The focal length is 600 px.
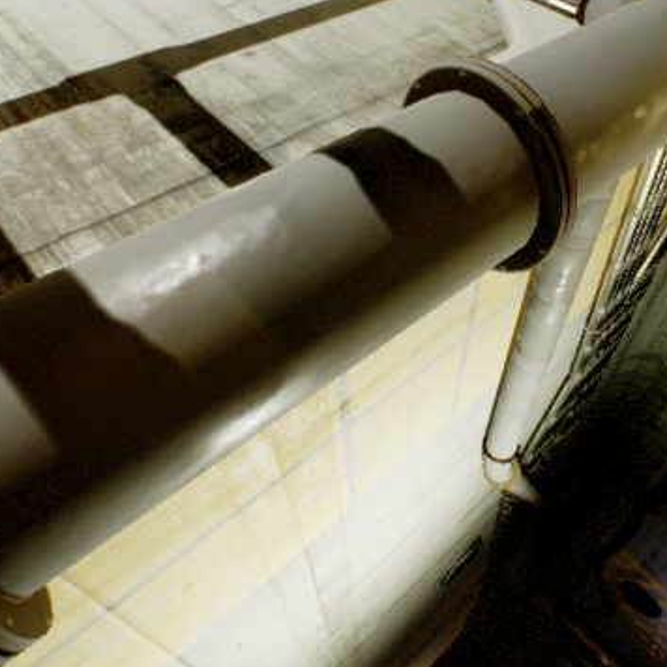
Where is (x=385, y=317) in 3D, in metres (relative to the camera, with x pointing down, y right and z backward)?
(-0.04, 0.13, -1.35)

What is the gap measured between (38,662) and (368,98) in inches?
100

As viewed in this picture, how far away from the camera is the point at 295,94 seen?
8.36 feet

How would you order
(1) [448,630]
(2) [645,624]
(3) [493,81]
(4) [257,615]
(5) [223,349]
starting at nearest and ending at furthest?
(5) [223,349]
(3) [493,81]
(4) [257,615]
(2) [645,624]
(1) [448,630]

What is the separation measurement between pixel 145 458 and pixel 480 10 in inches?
114

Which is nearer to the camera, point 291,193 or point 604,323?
point 291,193

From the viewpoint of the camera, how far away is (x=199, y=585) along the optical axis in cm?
312

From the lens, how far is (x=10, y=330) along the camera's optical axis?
1.12 meters

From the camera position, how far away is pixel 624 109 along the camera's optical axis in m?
1.58

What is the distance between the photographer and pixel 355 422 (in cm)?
309

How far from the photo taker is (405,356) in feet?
9.78

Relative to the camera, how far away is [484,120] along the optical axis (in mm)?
1433

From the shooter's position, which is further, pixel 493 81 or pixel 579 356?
pixel 579 356

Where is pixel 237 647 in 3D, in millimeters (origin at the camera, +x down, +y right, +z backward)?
(1953, -552, -4134)

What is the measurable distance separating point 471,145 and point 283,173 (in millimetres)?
453

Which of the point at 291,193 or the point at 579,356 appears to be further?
the point at 579,356

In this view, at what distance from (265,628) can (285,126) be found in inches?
132

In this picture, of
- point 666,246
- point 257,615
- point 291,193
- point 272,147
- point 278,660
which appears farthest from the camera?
point 278,660

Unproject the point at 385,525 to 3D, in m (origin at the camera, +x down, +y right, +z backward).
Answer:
(1.44, 0.44, -4.70)

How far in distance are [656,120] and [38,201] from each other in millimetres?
2058

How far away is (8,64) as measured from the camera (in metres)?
2.75

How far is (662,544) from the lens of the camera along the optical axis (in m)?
9.68

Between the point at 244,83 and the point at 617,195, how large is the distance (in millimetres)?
2360
